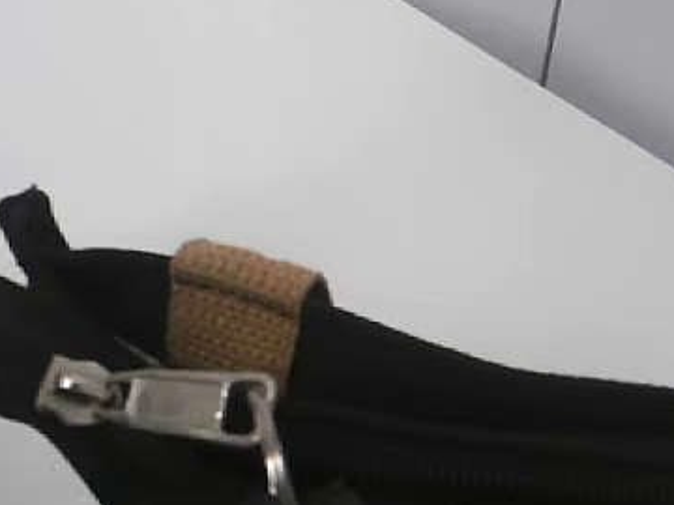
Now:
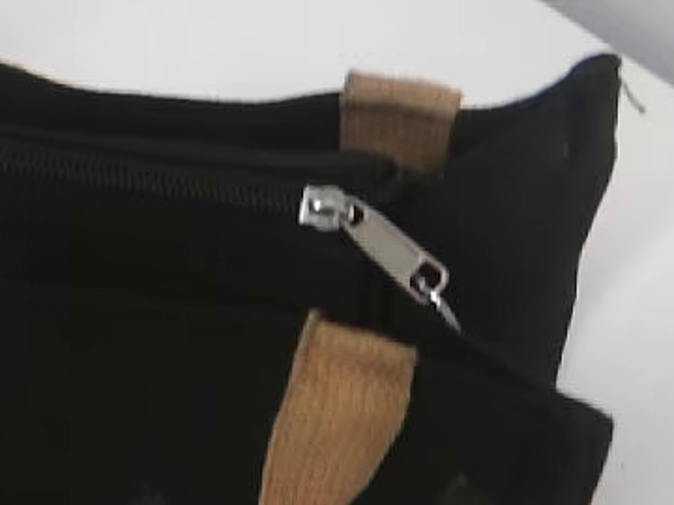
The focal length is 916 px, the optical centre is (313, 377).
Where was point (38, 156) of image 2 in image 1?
[472, 465]
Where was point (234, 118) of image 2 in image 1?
out of view
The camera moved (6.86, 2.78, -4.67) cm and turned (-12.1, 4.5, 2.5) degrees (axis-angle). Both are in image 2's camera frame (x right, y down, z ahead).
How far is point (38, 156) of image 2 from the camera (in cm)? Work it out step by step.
In image 1: (472, 465)
Lens distortion: small
With the camera's turn undone = (472, 465) rotated by (12.1, -4.5, -2.5) degrees = (398, 265)
Shift in x = 398 − 38 = 360 px
Pixels from centre = 398 − 313 = 85 px
Depth = (focal length × move right − pixels from centre × move ahead) ÷ shift = (916 × 6.86 − 85 × (-4.67)) ÷ 360 = (6283.76 − (-396.95)) ÷ 360 = 6680.71 ÷ 360 = 18.6 cm
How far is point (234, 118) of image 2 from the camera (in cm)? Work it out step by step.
In image 1: out of view, so can't triangulate
Depth ≈ 19.6 cm
